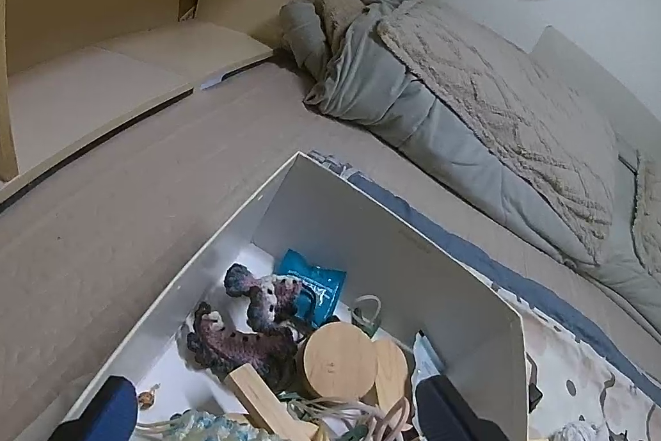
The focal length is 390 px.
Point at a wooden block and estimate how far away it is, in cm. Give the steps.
Pixel: (340, 358)
Endpoints: (340, 322), (340, 400)
Span in the image = 400 − 322 = 78 px
True span ≈ 6.3 cm
Distance = focal length × true span ÷ span in the image = 390 × 6.3 ÷ 78 = 31.5 cm
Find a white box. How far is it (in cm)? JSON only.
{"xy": [308, 210], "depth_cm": 34.4}
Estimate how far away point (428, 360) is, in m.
0.363
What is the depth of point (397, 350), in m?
0.352
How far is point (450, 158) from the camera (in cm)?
64.8
